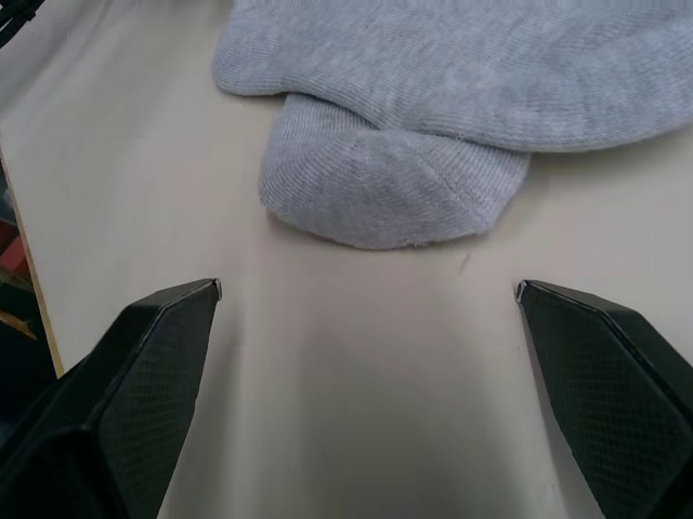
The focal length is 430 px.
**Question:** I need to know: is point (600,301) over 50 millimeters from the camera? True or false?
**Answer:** True

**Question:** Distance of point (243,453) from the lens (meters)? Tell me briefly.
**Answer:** The distance from the camera to point (243,453) is 0.103 meters.

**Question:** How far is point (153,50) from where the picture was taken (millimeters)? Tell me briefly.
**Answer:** The distance between the lens and point (153,50) is 241 millimeters.

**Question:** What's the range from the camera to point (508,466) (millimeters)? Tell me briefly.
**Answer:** Seen from the camera, point (508,466) lies at a depth of 84 millimeters.

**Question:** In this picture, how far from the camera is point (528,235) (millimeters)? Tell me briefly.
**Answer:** The distance between the lens and point (528,235) is 101 millimeters.

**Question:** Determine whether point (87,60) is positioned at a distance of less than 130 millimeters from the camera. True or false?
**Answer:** False

